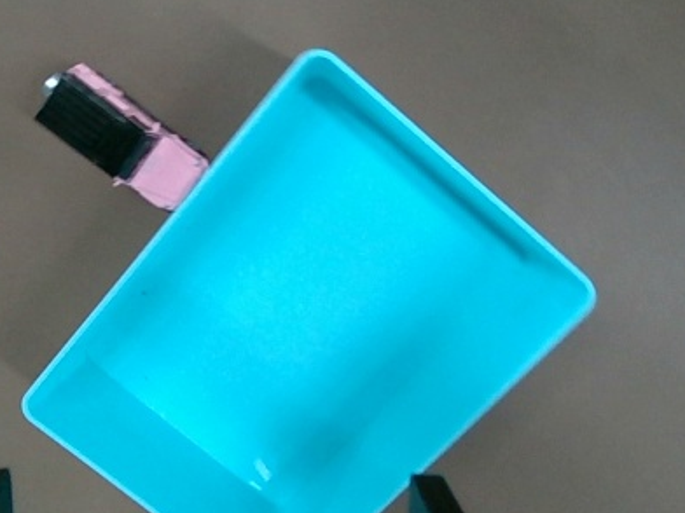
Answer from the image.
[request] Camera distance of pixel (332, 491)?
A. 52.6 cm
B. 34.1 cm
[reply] A
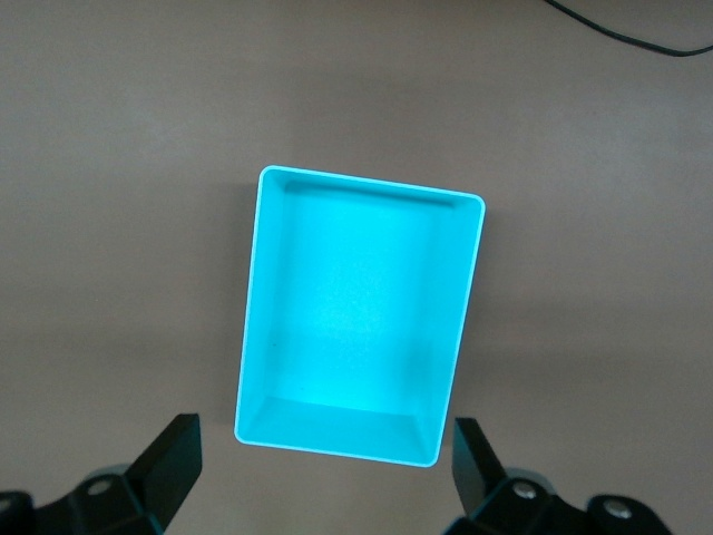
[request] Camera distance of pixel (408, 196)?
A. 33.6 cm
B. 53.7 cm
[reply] B
